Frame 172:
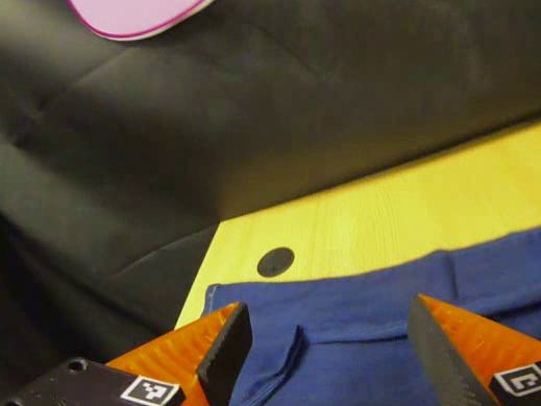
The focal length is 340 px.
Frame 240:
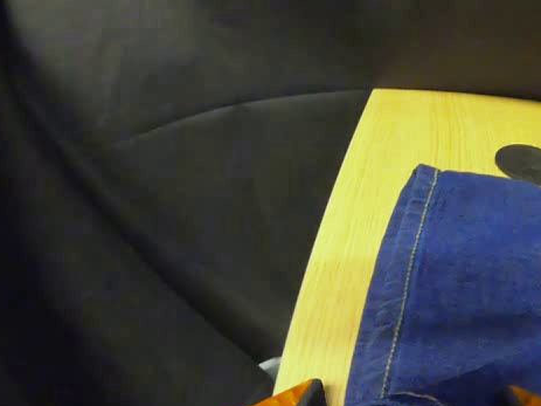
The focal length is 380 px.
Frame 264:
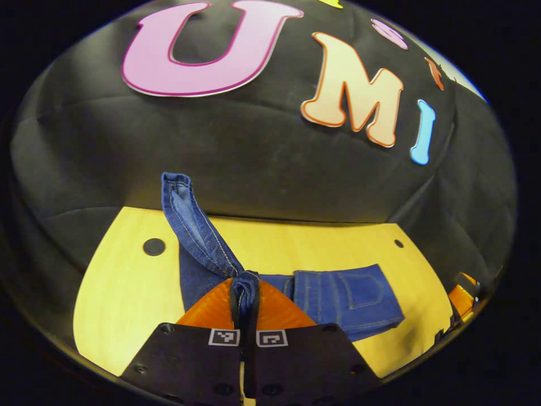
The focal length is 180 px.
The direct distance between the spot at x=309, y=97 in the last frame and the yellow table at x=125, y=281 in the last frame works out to 0.540 m.
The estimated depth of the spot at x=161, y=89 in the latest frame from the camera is 0.209 m.
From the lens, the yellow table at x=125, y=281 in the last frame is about 0.234 m away.
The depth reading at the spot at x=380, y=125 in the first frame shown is 0.377 m.
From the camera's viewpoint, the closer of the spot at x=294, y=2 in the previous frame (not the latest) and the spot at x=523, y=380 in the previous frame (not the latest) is the spot at x=523, y=380 in the previous frame (not the latest).
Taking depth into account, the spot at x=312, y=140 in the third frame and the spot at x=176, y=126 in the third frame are 0.267 m apart.
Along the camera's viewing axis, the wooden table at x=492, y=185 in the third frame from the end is 0.320 m out.
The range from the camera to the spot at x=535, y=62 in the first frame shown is 0.273 m.
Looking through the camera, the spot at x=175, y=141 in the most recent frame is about 0.289 m away.
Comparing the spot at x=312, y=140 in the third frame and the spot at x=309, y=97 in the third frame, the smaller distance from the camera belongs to the spot at x=309, y=97 in the third frame.
